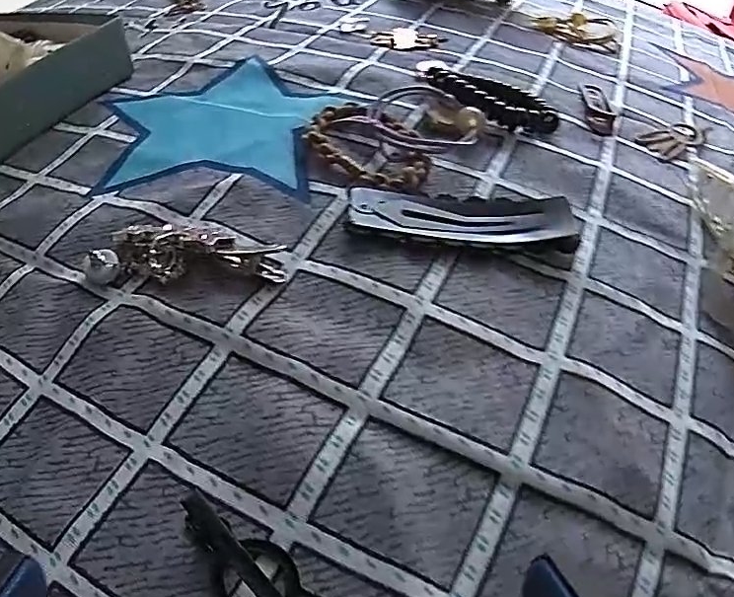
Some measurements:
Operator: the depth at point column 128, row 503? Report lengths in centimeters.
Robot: 13.3 cm
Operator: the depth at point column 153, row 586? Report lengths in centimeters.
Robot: 11.9 cm
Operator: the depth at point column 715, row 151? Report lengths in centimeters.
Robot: 27.9 cm
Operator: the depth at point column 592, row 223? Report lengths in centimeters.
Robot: 22.1 cm
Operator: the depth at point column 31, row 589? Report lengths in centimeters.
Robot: 8.7 cm
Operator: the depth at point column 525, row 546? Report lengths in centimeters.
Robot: 13.2 cm
